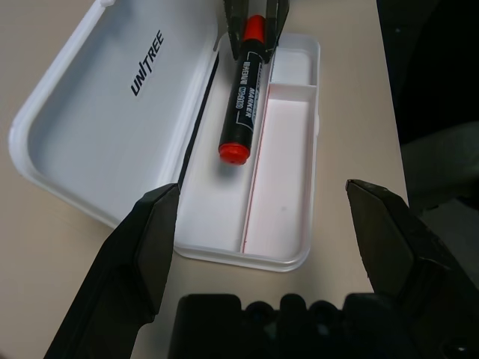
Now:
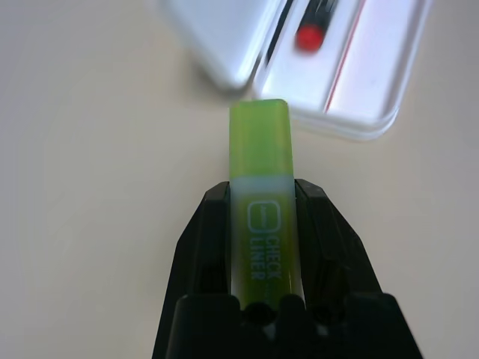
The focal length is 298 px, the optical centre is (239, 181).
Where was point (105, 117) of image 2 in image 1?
out of view
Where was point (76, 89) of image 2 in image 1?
out of view
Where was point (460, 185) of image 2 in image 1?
hidden
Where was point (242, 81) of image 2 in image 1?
hidden
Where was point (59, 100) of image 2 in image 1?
out of view
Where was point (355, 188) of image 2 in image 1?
hidden
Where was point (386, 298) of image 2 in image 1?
on the gripper
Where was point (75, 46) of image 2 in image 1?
out of view
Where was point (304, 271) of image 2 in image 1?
on the gripper
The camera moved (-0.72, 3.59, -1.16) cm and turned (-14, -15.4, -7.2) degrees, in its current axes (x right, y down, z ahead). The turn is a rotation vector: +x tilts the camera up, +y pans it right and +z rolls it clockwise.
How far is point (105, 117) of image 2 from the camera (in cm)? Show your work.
Same point in image 1: out of view, so can't triangulate
Estimated depth ~ 21.4 cm
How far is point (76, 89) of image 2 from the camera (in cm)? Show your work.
Same point in image 1: out of view, so can't triangulate
Estimated depth ~ 22.8 cm
